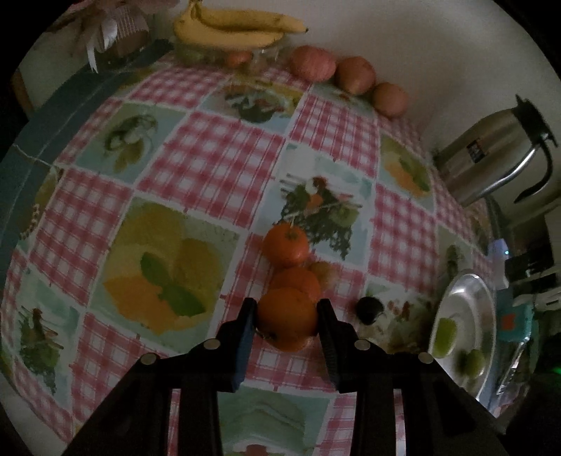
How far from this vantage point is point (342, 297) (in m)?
0.20

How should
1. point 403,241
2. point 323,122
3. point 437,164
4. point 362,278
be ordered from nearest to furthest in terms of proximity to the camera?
point 362,278 < point 403,241 < point 323,122 < point 437,164

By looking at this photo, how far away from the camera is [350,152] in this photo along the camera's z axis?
253 millimetres

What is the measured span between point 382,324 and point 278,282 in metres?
0.13

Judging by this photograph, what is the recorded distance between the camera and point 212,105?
0.22 metres

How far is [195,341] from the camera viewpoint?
0.498ft

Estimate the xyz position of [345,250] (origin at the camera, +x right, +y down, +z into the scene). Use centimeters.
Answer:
(6.2, 0.4, 21.1)

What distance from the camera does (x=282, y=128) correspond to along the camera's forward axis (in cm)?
23.6

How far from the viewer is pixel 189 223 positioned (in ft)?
0.58

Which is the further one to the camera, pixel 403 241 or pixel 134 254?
pixel 403 241

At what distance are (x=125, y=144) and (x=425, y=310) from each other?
1.359ft

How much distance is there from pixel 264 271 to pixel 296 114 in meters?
0.21

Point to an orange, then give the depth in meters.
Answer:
(288,317), 0.101 meters

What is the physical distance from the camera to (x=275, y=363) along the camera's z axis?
16.4 cm

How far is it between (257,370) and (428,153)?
45.9cm

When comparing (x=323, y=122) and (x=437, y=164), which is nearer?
(x=323, y=122)

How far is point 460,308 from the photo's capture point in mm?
240

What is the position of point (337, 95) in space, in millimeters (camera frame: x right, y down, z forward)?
(91, -262, 297)
